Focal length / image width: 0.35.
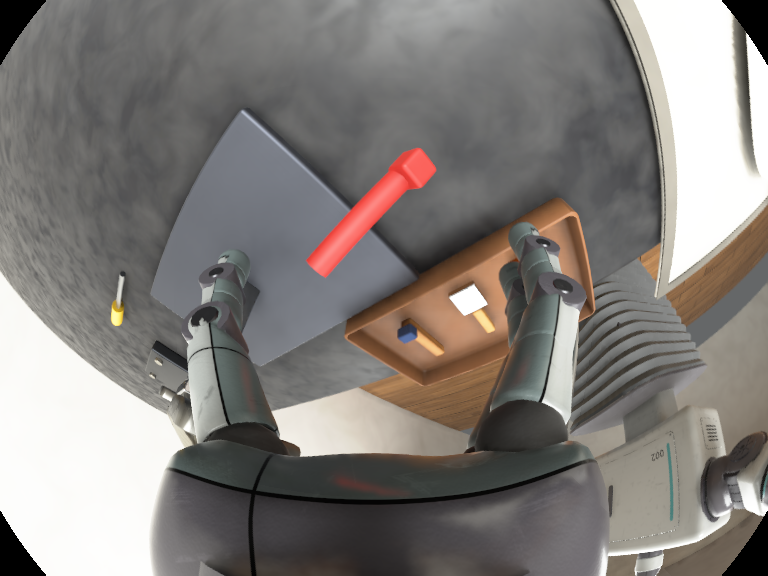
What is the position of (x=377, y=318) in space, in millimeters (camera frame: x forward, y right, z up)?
(222, -5, -25)

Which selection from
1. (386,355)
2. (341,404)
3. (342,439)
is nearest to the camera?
(386,355)

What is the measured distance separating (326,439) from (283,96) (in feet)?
6.04

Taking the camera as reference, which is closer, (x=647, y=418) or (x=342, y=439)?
(x=647, y=418)

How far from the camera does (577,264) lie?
0.20 meters

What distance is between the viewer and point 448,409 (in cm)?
239.2

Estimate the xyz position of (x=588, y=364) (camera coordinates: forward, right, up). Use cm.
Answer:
(48.5, 48.3, -18.1)

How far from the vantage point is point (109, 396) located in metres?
0.66

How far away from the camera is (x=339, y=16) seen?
91mm

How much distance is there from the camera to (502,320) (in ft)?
0.84

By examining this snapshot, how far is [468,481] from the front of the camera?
0.092 feet

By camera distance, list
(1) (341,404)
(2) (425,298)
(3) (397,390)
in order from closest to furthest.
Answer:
(2) (425,298) < (1) (341,404) < (3) (397,390)

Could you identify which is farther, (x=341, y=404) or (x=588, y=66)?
(x=341, y=404)

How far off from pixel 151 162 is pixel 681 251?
1.775 feet

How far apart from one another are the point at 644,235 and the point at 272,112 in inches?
13.26

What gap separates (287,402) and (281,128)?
1.488 ft

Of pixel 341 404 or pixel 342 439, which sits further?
pixel 341 404

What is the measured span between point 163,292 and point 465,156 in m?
0.33

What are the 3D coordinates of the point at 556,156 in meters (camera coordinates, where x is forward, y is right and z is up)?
(0.142, 0.118, 0.090)

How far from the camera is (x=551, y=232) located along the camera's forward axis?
0.18m

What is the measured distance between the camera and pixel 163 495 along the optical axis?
0.02 m

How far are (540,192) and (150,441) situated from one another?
1503mm

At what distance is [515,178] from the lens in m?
0.16
